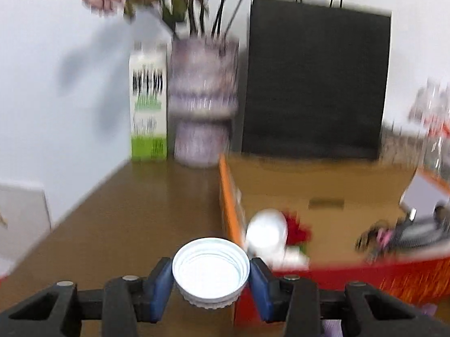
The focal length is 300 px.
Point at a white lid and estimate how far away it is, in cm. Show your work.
Location: (211, 269)
Opposite edges: (172, 270), (249, 270)
Span in pixels = 249 − 172 = 77 px
Real span ≈ 3.5 cm
Depth = focal length × real span / span in pixels = 300 × 3.5 / 77 = 13.6 cm
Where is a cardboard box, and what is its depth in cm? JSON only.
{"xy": [336, 198], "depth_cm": 42.4}
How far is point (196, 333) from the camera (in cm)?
22.5
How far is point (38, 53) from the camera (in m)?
0.637
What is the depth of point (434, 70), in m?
0.503
